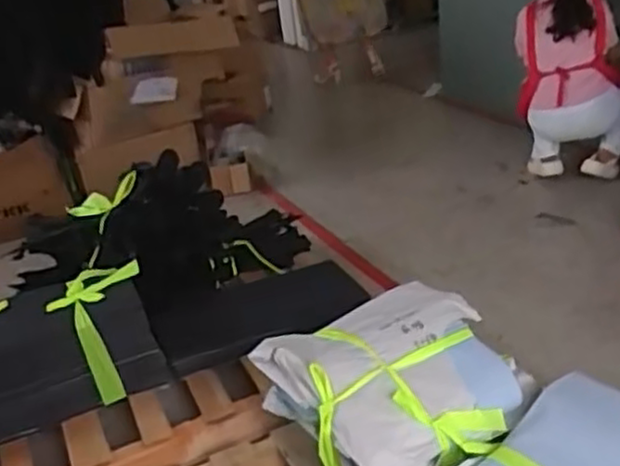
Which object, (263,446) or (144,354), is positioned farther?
(144,354)

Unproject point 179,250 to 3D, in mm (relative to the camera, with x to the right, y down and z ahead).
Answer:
(-386, 53, 2157)

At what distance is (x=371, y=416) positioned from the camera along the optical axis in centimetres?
132.9

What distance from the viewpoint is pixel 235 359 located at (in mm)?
1837

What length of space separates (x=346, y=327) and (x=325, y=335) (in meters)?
0.05

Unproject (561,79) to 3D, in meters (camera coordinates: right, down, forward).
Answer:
(0.938, -0.569, 2.735)

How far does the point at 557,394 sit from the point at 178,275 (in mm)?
1210

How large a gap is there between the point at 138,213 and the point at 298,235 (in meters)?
0.56

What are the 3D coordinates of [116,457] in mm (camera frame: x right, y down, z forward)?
(-443, 513, 1634)

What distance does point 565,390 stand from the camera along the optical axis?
1351 mm

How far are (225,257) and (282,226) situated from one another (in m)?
0.30

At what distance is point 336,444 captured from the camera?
1329mm

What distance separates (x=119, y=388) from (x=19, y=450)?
263mm

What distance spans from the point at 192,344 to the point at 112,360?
8.46 inches

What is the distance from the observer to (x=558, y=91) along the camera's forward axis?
2.75 m

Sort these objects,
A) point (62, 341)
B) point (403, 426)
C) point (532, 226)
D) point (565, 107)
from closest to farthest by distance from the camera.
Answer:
1. point (403, 426)
2. point (62, 341)
3. point (532, 226)
4. point (565, 107)

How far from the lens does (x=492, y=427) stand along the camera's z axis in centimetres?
132.1

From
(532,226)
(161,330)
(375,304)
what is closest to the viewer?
(375,304)

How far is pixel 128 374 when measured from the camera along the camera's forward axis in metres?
1.78

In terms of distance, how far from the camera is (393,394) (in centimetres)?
133.1

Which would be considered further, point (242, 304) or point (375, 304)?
point (242, 304)

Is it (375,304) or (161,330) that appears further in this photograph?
(161,330)

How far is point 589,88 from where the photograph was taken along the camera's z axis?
267.7 cm
